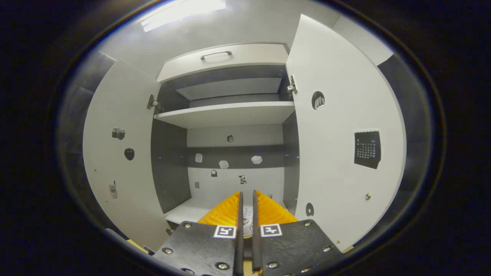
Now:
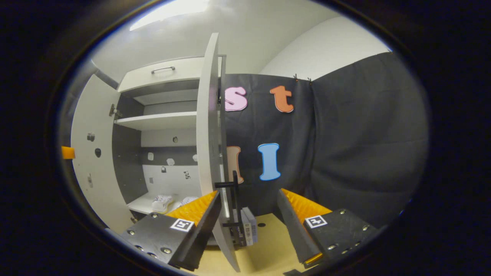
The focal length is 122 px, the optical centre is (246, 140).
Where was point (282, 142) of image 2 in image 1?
hidden
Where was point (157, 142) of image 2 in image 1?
[206, 141]
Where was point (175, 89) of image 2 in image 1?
[232, 78]
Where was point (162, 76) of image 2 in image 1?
[216, 61]
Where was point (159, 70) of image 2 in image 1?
[211, 55]
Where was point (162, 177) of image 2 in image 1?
[212, 182]
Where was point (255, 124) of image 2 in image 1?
hidden
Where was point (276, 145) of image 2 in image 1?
hidden
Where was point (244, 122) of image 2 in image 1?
hidden
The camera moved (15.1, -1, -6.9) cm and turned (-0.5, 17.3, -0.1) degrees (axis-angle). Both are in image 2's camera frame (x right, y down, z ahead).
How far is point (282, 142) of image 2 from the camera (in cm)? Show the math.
Match in image 1: hidden, so can't triangulate
Depth ≈ 87.2 cm
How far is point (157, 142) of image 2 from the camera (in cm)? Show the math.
Match in image 1: (206, 141)
Lens distortion: too large to triangulate
Depth ≈ 57.7 cm
